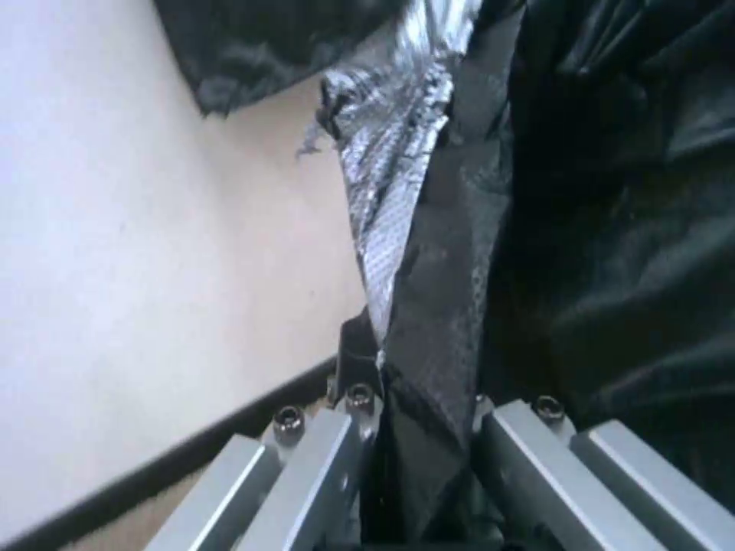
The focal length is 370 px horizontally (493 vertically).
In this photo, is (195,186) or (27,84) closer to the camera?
(27,84)

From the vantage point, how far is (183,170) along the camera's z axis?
423 millimetres

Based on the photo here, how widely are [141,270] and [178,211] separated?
0.073 meters

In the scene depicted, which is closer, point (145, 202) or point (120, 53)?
point (120, 53)

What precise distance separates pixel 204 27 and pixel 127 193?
0.587ft

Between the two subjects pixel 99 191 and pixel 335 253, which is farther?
pixel 335 253

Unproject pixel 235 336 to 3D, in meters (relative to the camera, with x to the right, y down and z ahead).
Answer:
(-0.191, 0.063, 0.542)

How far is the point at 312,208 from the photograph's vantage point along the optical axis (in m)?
0.514

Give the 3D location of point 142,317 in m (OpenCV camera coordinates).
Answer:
(-0.286, 0.037, 0.472)

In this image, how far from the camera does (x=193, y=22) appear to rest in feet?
1.021

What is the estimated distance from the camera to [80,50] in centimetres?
33.9

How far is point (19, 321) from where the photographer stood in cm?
41.2

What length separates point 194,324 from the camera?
0.505m

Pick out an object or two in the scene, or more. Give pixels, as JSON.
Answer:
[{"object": "film", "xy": [429, 306]}]

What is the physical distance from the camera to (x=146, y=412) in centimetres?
53.1

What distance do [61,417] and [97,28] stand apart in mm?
371

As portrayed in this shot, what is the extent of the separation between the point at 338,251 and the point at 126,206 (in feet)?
0.886

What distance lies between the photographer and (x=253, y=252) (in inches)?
19.71
